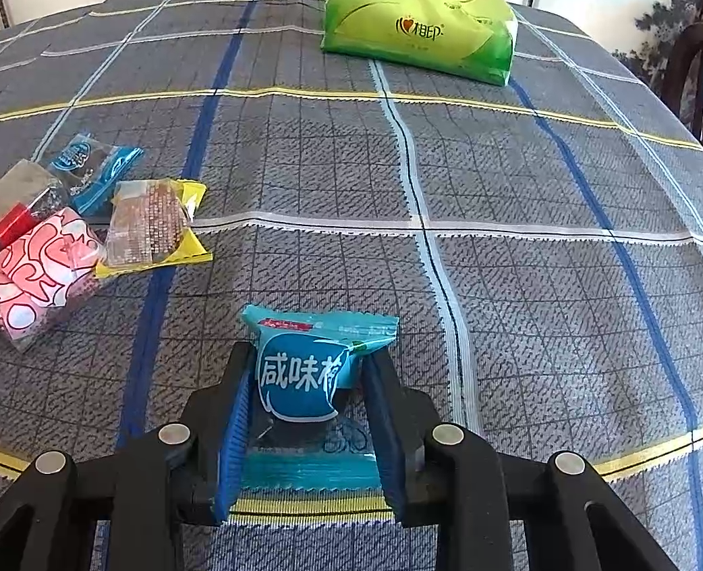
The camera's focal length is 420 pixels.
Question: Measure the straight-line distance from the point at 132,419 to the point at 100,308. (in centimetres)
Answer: Around 5 cm

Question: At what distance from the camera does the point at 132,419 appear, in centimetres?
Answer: Around 11 cm

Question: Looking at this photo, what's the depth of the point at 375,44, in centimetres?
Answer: Around 25 cm

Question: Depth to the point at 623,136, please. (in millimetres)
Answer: Around 247 mm

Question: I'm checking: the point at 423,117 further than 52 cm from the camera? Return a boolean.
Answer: False

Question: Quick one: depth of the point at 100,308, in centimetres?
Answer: Around 13 cm

